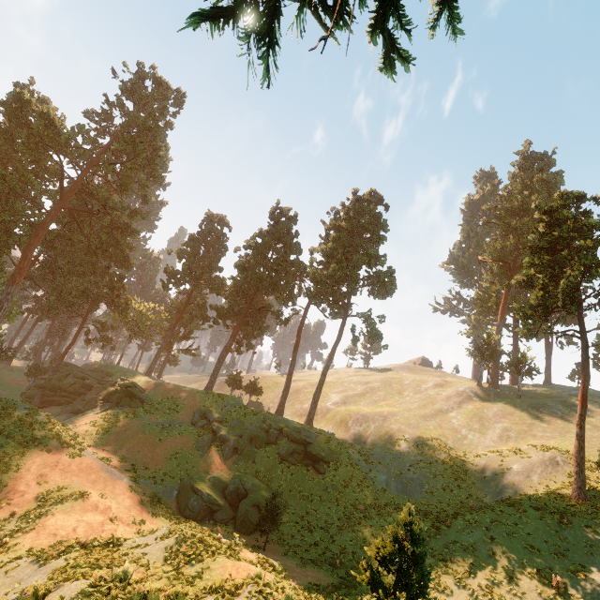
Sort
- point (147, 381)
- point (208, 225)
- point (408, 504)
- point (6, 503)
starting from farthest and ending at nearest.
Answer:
point (208, 225)
point (147, 381)
point (6, 503)
point (408, 504)

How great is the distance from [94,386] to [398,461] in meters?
39.4

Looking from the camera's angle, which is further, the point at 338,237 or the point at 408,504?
the point at 338,237

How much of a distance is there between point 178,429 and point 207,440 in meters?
3.38

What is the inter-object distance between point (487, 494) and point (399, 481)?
6950mm

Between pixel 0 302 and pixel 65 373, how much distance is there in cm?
1225

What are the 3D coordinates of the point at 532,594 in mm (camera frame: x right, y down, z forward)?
(11160, 14182, 14430)

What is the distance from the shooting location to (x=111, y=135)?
4912cm

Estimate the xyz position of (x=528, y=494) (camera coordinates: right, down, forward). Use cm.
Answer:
(1706, 1454, 2242)

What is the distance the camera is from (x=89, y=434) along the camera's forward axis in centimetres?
2808

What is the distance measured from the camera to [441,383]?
2012 inches

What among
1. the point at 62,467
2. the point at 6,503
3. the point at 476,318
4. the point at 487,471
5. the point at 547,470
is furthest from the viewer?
the point at 476,318

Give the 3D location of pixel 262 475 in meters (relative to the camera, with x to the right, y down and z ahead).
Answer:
(-3.39, 15.68, 26.77)

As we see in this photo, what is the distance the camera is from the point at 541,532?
1738 centimetres

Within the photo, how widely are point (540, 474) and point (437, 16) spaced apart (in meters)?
31.5

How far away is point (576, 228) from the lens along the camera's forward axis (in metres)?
23.8

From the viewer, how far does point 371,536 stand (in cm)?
2114

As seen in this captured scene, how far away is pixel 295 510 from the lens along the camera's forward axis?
2433 centimetres

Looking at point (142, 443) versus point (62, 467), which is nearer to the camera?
point (62, 467)

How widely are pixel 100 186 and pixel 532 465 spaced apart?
202 ft

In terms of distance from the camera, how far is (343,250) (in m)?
44.8

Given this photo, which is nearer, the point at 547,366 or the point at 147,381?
the point at 147,381

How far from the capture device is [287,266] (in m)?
44.4
